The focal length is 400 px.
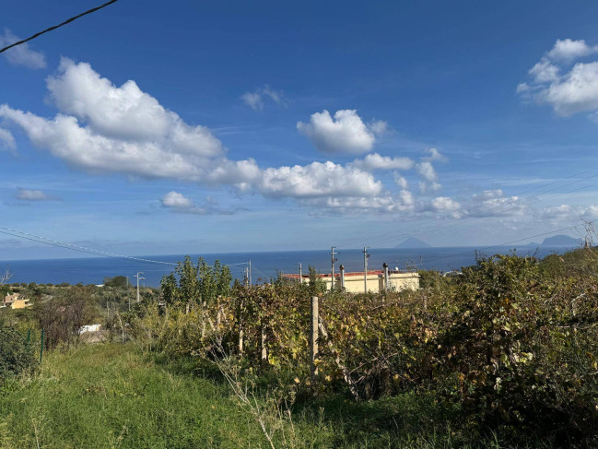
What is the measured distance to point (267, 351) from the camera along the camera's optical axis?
7.78 metres

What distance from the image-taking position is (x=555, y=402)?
333cm

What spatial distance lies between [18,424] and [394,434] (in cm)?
444

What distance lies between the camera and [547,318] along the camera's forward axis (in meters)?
3.63

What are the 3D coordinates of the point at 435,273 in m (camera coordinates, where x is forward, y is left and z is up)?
(16.88, -5.73, -2.07)

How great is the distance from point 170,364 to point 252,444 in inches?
186

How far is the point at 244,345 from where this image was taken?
8332 mm

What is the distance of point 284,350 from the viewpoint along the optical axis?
23.0 ft

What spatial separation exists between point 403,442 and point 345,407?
1270mm

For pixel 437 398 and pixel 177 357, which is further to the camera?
pixel 177 357

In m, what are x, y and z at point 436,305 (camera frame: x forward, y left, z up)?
(6.32, -2.16, -1.28)

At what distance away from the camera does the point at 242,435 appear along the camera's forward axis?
13.6 feet

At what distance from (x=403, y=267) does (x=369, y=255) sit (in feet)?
65.8

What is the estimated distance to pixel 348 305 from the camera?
6988mm

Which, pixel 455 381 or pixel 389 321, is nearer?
pixel 455 381

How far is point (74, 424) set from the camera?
15.9ft

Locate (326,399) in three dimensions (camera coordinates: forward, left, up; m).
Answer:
(5.31, -0.37, -2.32)

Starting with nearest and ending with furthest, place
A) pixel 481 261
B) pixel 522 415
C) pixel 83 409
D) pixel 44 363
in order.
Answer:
pixel 522 415 → pixel 481 261 → pixel 83 409 → pixel 44 363

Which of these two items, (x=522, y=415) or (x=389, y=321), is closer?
(x=522, y=415)

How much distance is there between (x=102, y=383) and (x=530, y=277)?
21.3ft

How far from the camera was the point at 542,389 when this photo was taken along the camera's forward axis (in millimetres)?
3396

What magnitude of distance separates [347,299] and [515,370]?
4.31m

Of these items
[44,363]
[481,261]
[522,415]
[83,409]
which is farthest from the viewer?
[44,363]
